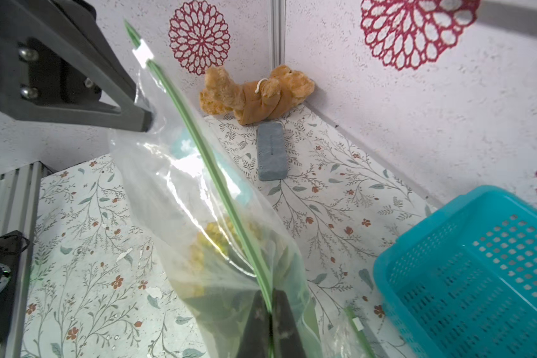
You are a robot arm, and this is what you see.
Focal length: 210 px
Camera-frame coordinates of the plush toy (x right, y down, z forward), in cm?
[-3.4, -19.6, 55.1]
What is the 3D position of the green zip strip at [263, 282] relative to the camera, given as x, y, z in cm with axes x right, y down, z forward?
[-0.3, 4.0, 9.1]
